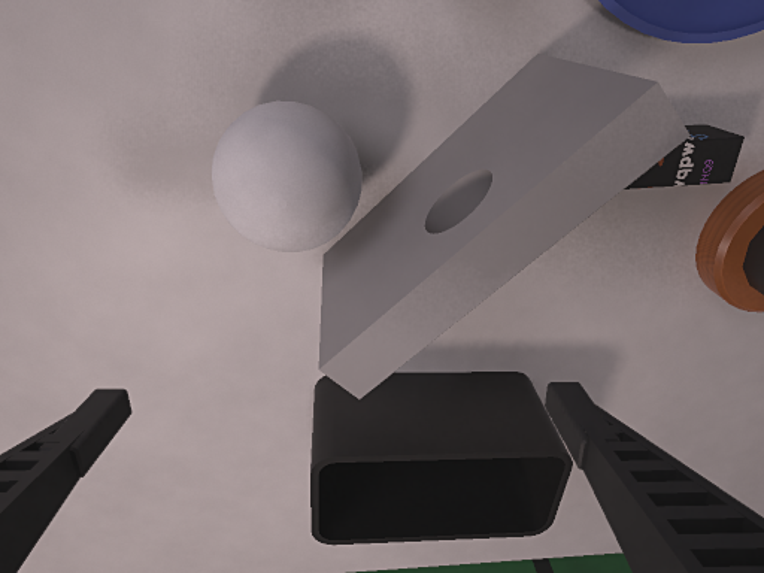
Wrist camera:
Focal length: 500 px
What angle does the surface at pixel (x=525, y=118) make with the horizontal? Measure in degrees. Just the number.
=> 90
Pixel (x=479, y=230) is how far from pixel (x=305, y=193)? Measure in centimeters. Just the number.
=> 7.2
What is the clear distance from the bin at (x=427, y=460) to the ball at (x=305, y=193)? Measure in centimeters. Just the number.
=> 10.8
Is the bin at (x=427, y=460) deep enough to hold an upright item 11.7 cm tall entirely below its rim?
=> No.
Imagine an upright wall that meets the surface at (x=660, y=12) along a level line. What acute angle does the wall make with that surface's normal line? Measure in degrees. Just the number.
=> 36
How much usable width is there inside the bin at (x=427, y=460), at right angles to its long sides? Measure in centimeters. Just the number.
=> 6.6
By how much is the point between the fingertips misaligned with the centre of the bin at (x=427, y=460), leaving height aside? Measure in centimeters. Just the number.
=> 17.4
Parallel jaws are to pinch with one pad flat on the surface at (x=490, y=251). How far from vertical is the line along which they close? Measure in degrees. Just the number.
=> 0
